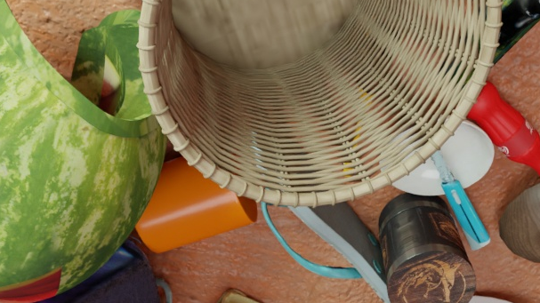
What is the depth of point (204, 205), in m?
0.720
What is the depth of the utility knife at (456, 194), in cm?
76.6
